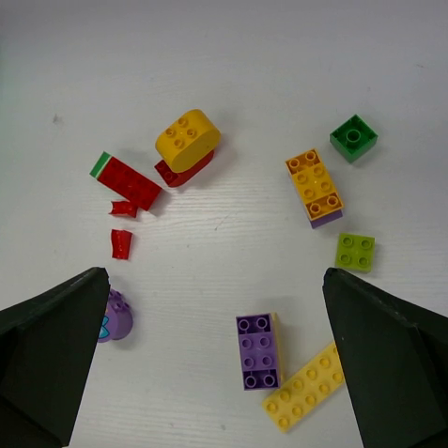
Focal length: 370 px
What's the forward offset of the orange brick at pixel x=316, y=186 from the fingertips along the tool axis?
Still 16.4 cm.
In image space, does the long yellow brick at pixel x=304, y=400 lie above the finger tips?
No.
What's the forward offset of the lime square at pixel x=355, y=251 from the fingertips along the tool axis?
Still 12.0 cm.
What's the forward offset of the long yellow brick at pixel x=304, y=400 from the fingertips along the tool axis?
Still 1.5 cm.
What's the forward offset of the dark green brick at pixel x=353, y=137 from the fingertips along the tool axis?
Still 21.8 cm.
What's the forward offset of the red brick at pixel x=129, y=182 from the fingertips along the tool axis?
Still 21.1 cm.
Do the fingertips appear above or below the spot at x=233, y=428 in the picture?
The fingertips appear above the spot at x=233, y=428 in the picture.
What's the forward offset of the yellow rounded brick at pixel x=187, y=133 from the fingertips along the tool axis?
Still 22.0 cm.
